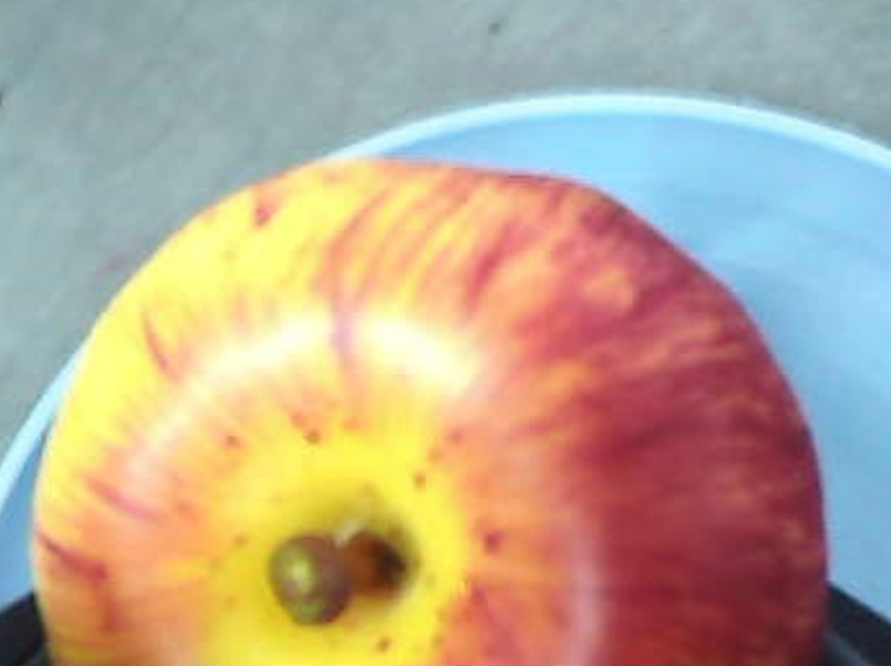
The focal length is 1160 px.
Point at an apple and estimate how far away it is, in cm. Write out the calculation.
Location: (430, 548)
Edge pixels: (34, 565), (825, 565)
Apparent span = 825 - 34 = 791 px
Physical span ≈ 7.1 cm
Depth = focal length · physical span / apparent span = 1160 · 7.1 / 791 = 10.4 cm
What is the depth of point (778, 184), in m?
0.210
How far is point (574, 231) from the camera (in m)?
0.102
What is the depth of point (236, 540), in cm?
10.2
